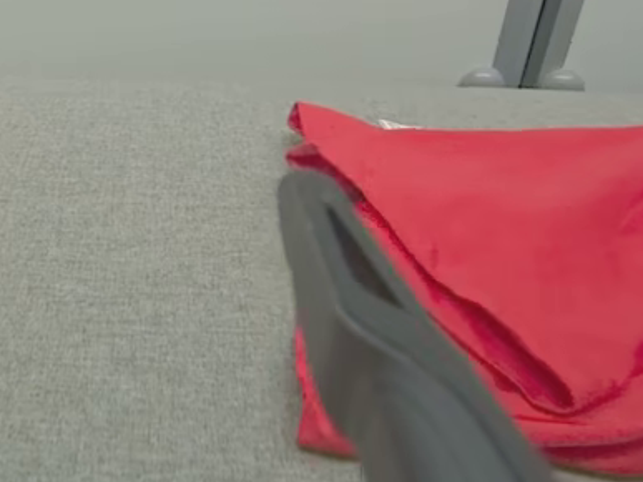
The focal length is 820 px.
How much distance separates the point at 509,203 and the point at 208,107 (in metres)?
0.167

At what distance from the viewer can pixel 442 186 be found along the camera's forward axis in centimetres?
31.0

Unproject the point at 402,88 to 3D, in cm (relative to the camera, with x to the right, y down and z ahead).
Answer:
(4.2, -8.1, 44.2)

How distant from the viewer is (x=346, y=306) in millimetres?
84

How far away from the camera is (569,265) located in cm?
28.5

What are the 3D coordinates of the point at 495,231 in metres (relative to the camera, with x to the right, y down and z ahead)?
(0.057, -0.004, 0.291)

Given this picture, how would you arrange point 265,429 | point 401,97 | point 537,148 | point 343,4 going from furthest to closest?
1. point 343,4
2. point 401,97
3. point 537,148
4. point 265,429

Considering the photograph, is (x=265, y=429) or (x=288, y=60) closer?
(x=265, y=429)

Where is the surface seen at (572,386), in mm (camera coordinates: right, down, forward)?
(67, 39, 248)

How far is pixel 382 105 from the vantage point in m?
0.424

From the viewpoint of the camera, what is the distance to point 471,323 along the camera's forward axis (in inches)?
10.42

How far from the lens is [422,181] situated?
31.4 cm

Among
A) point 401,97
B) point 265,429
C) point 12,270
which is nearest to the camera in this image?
point 265,429

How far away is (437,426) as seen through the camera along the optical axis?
0.244ft

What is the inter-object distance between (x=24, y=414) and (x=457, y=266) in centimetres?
14.3

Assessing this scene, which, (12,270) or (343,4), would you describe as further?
(343,4)

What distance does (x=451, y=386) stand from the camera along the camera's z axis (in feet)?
0.253

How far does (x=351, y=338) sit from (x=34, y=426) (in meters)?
0.176

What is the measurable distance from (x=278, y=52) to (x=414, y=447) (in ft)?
2.263

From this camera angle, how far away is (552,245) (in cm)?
29.0

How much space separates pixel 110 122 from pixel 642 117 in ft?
0.856

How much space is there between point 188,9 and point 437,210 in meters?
0.474

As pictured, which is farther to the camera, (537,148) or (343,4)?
(343,4)
